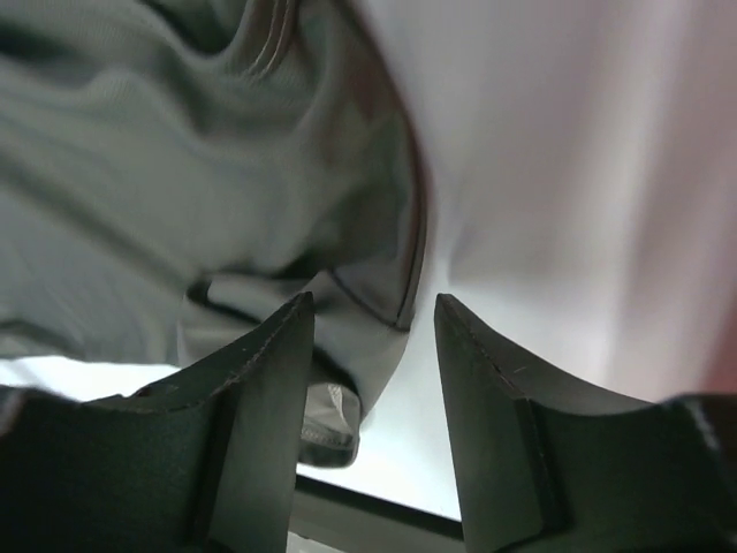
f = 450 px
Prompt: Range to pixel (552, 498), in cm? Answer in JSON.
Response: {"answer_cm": 5.7}

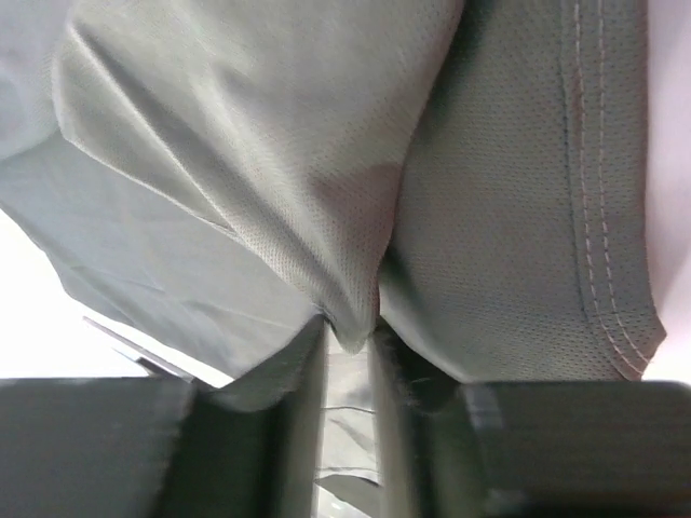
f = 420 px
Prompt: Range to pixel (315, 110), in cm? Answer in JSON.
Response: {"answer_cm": 10.0}

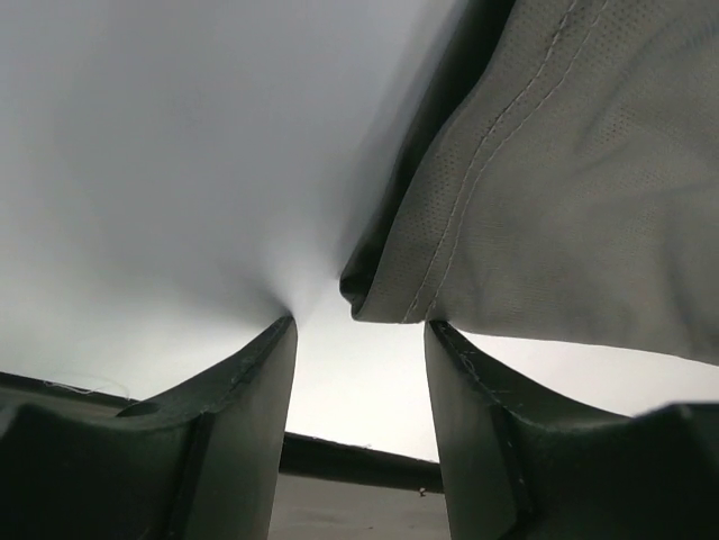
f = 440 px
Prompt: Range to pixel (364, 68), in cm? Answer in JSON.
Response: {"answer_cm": 9.9}

